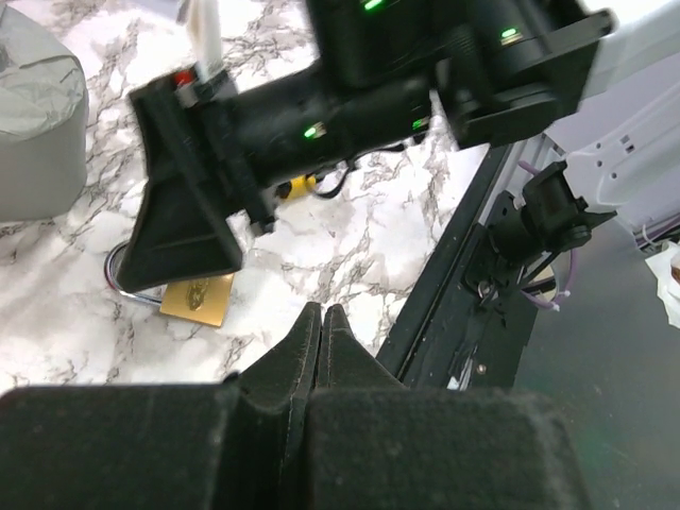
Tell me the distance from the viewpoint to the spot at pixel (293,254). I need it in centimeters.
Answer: It's 41.9 centimeters away.
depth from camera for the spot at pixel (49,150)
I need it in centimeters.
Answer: About 27.4 centimeters.
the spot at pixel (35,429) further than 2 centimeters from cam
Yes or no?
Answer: yes
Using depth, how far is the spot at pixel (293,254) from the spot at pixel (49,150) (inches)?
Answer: Close to 8.5 inches.
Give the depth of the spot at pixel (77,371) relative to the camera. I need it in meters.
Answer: The depth is 0.298 meters.
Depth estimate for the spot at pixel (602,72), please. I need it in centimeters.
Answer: 21.8 centimeters from the camera.
